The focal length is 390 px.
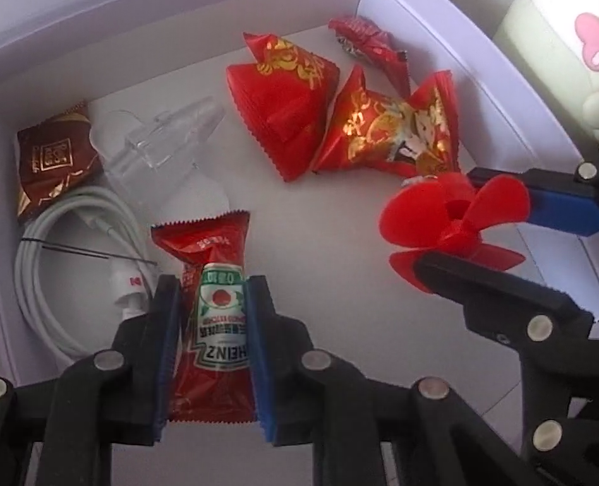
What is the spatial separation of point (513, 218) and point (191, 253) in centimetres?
10.3

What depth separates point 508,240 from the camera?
17.4 cm

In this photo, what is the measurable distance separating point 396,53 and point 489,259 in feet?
0.343

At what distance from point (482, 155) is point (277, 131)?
0.352 feet

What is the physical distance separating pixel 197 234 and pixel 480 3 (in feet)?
0.741

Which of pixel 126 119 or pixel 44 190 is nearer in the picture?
pixel 44 190

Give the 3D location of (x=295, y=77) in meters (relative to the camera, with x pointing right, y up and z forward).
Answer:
(0.000, 0.065, 0.146)

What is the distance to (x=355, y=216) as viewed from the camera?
16.7cm

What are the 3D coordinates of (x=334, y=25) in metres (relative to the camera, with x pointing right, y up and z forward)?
(0.024, 0.115, 0.186)

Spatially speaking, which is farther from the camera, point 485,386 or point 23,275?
point 485,386

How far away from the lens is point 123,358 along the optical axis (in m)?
0.078

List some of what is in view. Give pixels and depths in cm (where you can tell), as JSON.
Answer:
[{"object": "ketchup packet", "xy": [220, 319], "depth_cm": 11.1}, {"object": "white cable", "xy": [74, 274]}]

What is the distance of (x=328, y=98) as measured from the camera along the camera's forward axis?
0.159 meters

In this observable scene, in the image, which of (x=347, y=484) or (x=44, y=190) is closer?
(x=347, y=484)

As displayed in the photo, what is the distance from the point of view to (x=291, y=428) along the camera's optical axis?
76 millimetres

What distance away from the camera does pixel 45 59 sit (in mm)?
129

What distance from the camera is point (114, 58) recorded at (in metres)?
0.151

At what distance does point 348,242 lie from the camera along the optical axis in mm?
163
